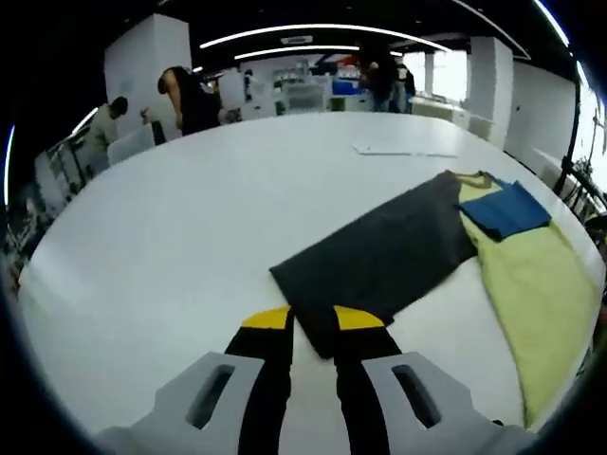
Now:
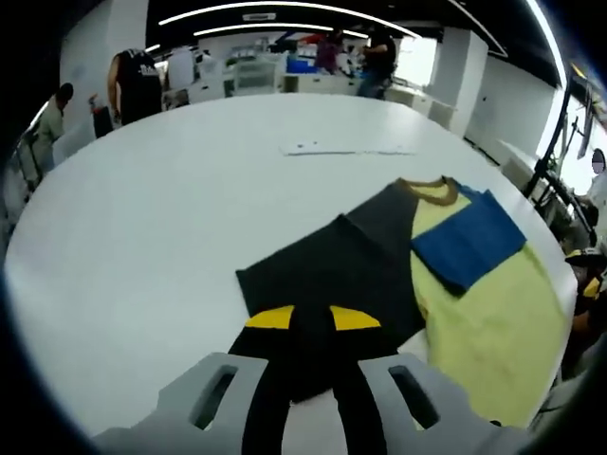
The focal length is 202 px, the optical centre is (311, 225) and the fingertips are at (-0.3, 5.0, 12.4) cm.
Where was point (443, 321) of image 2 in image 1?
[488, 254]
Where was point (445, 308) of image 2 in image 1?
[489, 246]
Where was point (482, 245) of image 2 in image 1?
[514, 214]
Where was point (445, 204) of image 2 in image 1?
[482, 187]
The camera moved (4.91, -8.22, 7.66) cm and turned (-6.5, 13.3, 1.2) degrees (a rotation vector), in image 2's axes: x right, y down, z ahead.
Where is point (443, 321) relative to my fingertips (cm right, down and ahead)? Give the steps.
Match in image 1: (488, 254)
Lens distortion: too large to triangulate
Depth by eye ~ 14.7 cm
Right of the camera ~ 12.7 cm
Down from the camera ~ 9.3 cm
Offset = (right, down, depth) - fingertips = (12.7, 9.3, 14.7) - (-0.3, 5.0, 12.4) = (13.0, 4.3, 2.3) cm
Between the fingers? no
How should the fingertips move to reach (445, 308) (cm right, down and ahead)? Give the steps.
Match in image 1: (489, 246)
Lens distortion: too large to triangulate
Depth by eye ~ 15.5 cm
Right of the camera ~ 13.2 cm
Down from the camera ~ 8.2 cm
Offset = (right, down, depth) - fingertips = (13.2, 8.2, 15.5) - (-0.3, 5.0, 12.4) = (13.5, 3.2, 3.1) cm
Between the fingers? no
